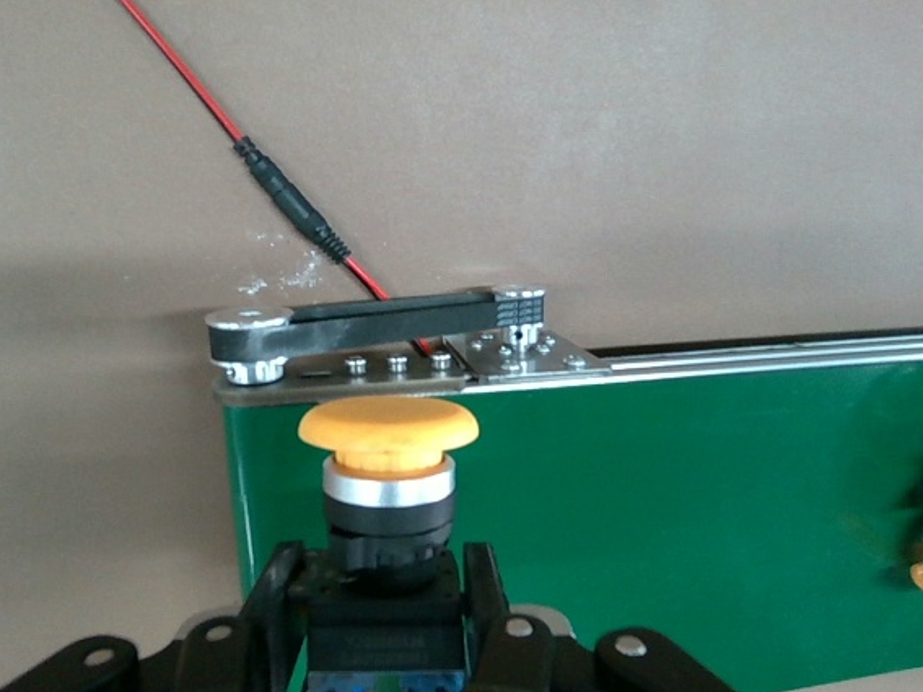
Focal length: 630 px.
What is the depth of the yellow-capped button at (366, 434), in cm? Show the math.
True size ≈ 4.0 cm
Edges: (298, 432), (474, 439)
Apparent size = √((474 − 298)² + (439 − 432)²) = 176 px
Depth = focal length × true size / apparent size = 630 × 4.0 / 176 = 14.3 cm
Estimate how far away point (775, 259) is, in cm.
30.2
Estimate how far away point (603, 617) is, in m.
0.25
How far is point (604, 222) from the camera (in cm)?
28.1
